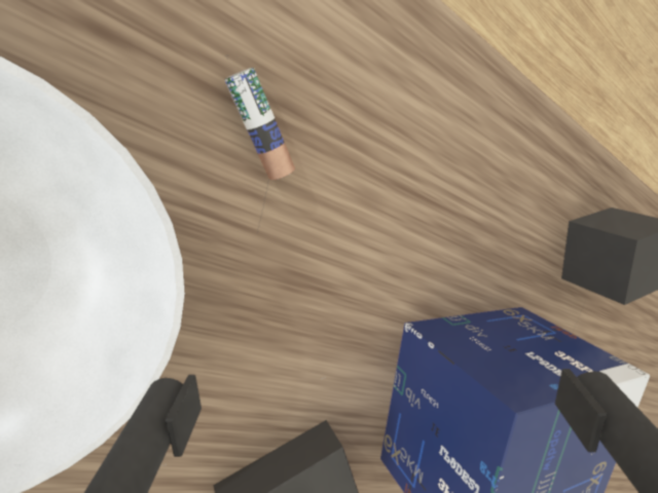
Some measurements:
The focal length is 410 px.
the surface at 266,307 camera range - 237 millimeters
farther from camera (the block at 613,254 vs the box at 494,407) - the block
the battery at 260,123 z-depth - 189 millimeters
